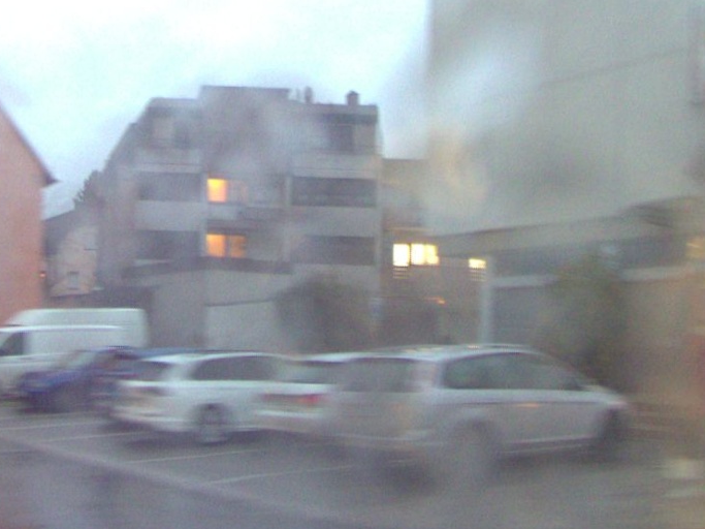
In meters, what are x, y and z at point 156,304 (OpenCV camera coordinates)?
(-7.83, 1.49, 40.14)

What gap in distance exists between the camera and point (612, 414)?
14201 mm

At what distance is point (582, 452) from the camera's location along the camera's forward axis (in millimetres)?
14227

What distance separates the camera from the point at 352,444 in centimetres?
1221

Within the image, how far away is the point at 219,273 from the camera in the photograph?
37.7 meters

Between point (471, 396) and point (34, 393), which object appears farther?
point (34, 393)

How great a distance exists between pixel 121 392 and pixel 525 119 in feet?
40.4

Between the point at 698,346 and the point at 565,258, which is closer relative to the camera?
the point at 698,346

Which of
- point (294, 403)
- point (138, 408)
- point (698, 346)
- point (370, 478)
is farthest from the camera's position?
point (138, 408)

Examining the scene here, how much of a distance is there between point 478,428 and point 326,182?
41752mm

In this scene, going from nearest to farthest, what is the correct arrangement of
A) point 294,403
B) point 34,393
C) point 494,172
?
point 294,403
point 34,393
point 494,172

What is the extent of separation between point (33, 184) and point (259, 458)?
26.2m

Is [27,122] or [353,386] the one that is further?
[27,122]

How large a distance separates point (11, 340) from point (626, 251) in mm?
14469

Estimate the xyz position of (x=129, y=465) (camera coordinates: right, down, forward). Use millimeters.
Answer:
(-2891, 2520, 12968)

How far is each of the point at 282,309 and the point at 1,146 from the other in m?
13.9

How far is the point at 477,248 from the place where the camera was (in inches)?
1016

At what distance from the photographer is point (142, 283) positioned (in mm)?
39816

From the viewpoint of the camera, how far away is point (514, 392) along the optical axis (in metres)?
12.8

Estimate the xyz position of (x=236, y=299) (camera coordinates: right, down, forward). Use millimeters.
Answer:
(-4012, 1142, 35388)

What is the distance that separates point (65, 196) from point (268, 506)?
3521 centimetres

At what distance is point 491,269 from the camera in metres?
25.5

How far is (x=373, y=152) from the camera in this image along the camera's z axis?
54065 millimetres
